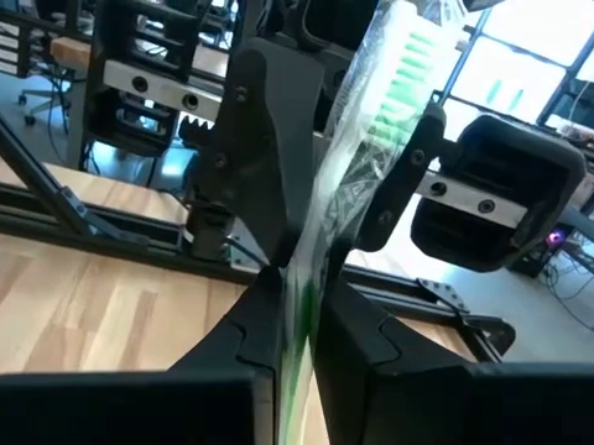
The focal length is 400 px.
How far does the point at x=448, y=32 lie from the point of view of this shot? Use inches.
Answer:
~4.3 inches
Find the depth of the point at x=406, y=344. Use inches.
Answer:
~2.6 inches
checking depth order, the point at x=488, y=349 or the point at x=550, y=277 nearer the camera?
Answer:
The point at x=488, y=349
Along the viewing direction, how far away is the point at x=453, y=177? Use inches.
Answer:
~6.7 inches
